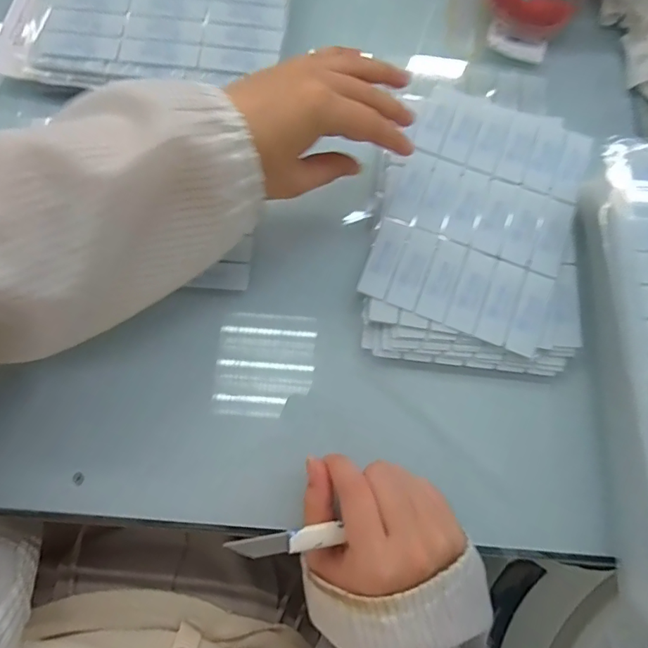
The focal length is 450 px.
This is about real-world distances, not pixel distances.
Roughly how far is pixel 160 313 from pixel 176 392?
6.4cm

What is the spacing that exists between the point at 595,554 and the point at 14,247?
378 mm

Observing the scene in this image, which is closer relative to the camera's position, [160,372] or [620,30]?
[160,372]

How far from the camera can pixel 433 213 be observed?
331 mm

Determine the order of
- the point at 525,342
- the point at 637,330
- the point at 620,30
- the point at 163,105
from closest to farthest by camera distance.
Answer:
the point at 163,105
the point at 637,330
the point at 525,342
the point at 620,30

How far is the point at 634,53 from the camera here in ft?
1.240

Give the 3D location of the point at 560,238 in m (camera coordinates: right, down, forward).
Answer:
(0.174, -0.064, 0.333)

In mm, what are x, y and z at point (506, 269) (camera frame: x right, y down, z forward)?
(131, -40, 326)

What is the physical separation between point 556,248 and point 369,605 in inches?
10.41

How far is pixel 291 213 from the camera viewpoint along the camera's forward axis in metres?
0.336

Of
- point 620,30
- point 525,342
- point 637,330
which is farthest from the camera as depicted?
point 620,30

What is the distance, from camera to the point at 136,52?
1.090 ft

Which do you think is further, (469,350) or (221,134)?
(469,350)

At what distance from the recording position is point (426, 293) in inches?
12.69

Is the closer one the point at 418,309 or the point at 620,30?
the point at 418,309

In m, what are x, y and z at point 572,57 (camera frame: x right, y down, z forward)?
(0.213, -0.230, 0.377)

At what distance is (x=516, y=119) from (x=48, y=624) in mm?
512

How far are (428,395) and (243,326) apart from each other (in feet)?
0.476

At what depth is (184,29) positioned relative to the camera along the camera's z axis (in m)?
0.335

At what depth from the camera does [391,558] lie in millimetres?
250

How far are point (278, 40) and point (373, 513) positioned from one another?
0.348m

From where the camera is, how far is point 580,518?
0.305 meters

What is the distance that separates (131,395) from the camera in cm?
33.5
